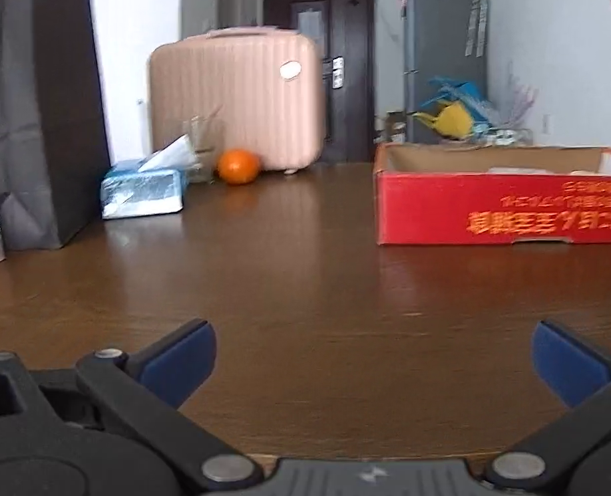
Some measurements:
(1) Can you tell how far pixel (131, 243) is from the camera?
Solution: Roughly 52.0 cm from the viewpoint.
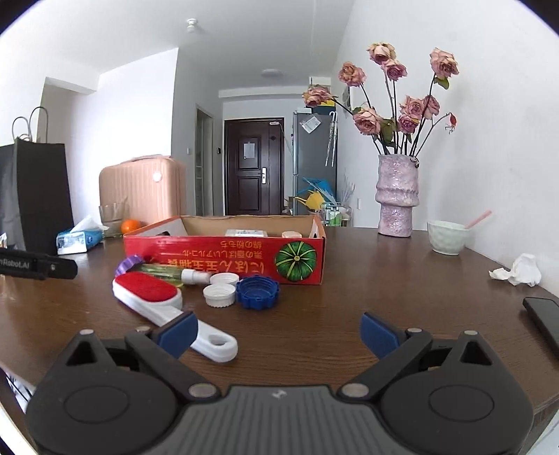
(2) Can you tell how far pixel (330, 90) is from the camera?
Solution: Roughly 334.9 cm from the viewpoint.
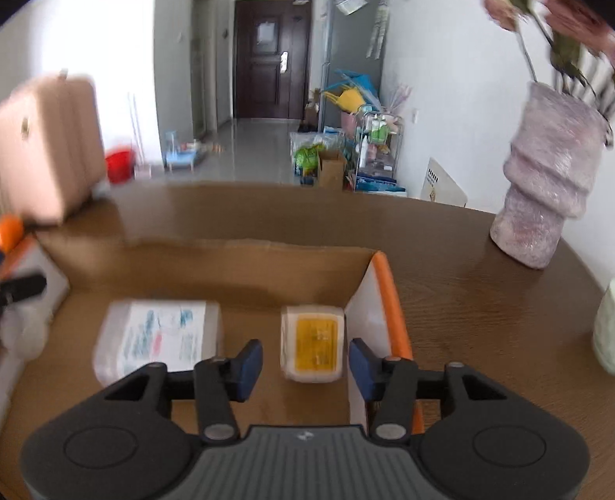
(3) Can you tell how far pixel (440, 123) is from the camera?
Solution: Roughly 114.2 cm from the viewpoint.
